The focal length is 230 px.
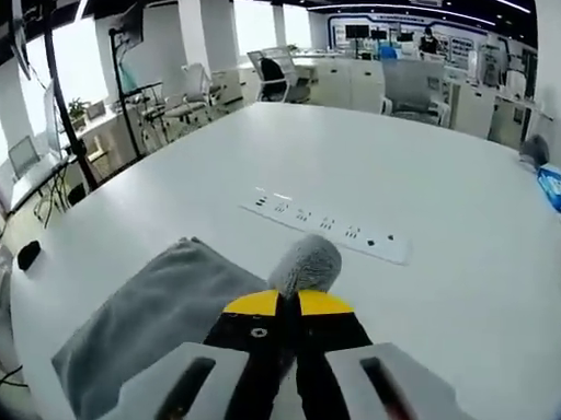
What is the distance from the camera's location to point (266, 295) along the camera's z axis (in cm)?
10.9

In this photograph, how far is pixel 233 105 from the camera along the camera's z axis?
12.870 ft

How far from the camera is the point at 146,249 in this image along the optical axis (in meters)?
0.34

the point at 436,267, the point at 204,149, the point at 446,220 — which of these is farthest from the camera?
the point at 204,149

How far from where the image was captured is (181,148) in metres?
0.67

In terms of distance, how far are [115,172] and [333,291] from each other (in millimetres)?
3273

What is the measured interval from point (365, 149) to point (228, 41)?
14.767 feet

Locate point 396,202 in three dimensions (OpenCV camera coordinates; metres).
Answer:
(0.203, -0.009, 0.374)

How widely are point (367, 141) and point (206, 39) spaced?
417.0cm

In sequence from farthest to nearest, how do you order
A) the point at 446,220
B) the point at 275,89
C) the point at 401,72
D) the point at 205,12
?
the point at 205,12, the point at 275,89, the point at 401,72, the point at 446,220

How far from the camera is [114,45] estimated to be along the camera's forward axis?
1.06 metres

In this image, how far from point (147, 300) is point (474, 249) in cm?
48.6

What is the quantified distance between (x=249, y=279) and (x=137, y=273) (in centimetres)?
18.1

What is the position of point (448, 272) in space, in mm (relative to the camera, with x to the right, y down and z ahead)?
(229, 93, 250)

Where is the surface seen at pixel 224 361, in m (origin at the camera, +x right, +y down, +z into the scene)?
(-0.017, 0.047, 0.058)

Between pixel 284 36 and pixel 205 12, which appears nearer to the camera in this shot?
pixel 205 12

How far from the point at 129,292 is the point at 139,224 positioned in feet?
0.53

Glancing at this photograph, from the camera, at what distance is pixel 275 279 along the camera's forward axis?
124 mm

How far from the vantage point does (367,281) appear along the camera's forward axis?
269 millimetres

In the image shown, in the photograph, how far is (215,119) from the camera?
335.6 cm

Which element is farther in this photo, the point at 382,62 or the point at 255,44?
the point at 255,44

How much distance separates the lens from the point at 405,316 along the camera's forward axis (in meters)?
0.22

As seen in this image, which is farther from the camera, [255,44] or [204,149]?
[255,44]
